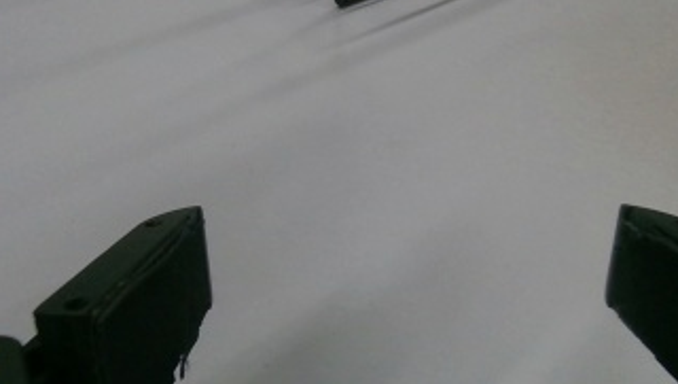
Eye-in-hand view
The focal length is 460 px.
Q: Tell me how far into the scene the spot at pixel <585, 198> sits, measured from the camera. Give it in centimetres.
A: 17.5
Q: depth of the spot at pixel <530, 37>
Give it in centimetres.
A: 24.0
Q: What distance separates the spot at pixel <261, 342> from the camera, in centimetres?
A: 13.7
Q: Need depth of the spot at pixel <407, 128> from the camera. Give it in centimetres.
A: 19.4
Q: How far apart, point to point, are the spot at pixel <261, 342> and the spot at pixel <628, 166>, in centimetres?
A: 16.1
Q: How do the spot at pixel <316, 39> and the spot at pixel <566, 372> compare, which is closer to the camera?
A: spot at pixel <566, 372>
